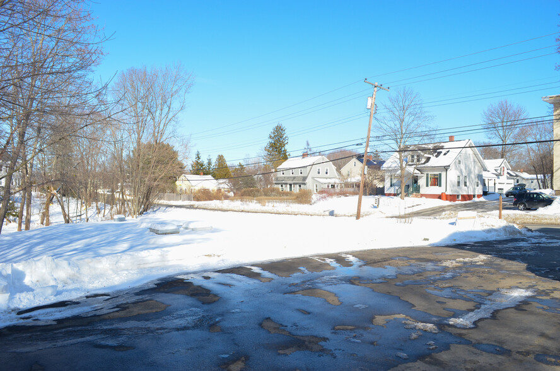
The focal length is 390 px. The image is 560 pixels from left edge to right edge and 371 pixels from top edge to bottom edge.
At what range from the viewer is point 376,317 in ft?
22.2

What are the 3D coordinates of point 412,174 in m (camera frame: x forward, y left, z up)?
(50.75, -17.20, 1.44)

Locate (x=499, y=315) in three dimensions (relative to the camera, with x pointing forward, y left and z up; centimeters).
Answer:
(691, -388, -230)

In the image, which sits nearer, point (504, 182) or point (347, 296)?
point (347, 296)

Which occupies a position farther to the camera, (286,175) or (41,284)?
(286,175)

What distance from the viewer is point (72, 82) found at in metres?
10.2

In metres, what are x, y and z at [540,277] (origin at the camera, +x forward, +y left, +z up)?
(10.31, -6.90, -2.43)

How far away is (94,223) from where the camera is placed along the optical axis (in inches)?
860

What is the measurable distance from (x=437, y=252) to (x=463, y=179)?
41001mm

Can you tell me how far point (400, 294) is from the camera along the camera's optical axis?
8422 mm

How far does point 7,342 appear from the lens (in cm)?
554

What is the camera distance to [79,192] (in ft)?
126

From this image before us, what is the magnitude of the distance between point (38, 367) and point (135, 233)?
42.3ft

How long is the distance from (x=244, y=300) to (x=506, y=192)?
208 feet

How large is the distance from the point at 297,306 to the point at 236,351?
2.39m

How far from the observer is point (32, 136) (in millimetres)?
12211

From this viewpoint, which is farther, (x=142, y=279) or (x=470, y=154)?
(x=470, y=154)

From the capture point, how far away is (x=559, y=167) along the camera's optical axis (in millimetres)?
40312

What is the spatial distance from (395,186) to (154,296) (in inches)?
1990

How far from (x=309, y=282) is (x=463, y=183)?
48.2 metres

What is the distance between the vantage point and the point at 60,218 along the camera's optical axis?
43.5 m

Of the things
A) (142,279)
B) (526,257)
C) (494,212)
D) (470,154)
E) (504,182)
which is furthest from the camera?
(470,154)

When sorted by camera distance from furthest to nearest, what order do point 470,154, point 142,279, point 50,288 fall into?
point 470,154
point 142,279
point 50,288
